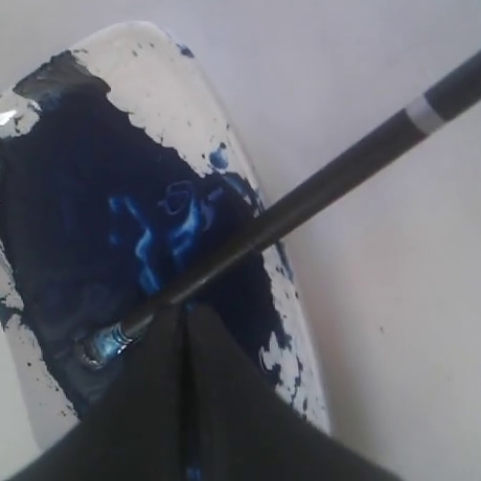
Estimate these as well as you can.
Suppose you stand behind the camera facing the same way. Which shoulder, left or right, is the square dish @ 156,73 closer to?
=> left
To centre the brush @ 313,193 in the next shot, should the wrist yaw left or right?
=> right
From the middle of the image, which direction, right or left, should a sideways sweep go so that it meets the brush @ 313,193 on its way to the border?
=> right
